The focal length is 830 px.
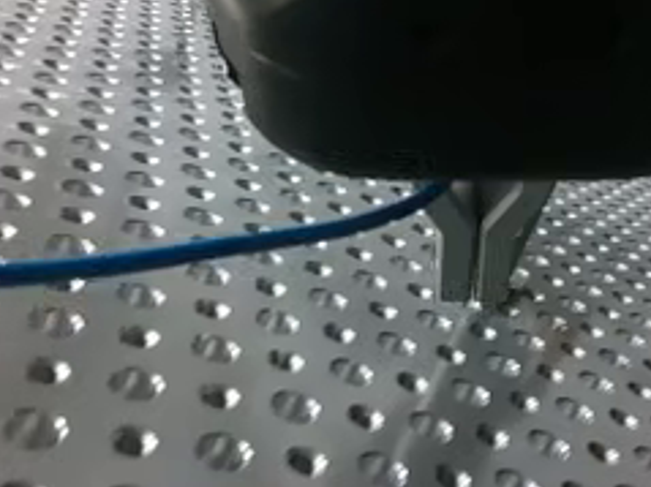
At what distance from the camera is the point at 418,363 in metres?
0.182

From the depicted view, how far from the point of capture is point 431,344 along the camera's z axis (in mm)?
192

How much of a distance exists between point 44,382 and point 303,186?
128mm

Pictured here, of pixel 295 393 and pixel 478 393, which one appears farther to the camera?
pixel 478 393

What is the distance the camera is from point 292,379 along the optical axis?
0.160 meters

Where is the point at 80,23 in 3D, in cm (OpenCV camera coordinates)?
(-9.1, -8.3, 32.2)

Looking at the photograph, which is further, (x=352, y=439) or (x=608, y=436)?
(x=608, y=436)

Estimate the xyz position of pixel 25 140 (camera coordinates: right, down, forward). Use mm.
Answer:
(-74, -26, 215)

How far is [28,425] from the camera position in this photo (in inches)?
5.02

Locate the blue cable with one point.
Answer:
(123, 257)

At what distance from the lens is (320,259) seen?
211mm

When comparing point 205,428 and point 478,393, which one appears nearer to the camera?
point 205,428

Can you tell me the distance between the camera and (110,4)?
366 mm

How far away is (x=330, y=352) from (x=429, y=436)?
0.028 metres

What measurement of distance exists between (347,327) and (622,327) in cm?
10.2

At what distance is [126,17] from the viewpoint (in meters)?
0.354

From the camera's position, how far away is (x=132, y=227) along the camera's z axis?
0.636 ft
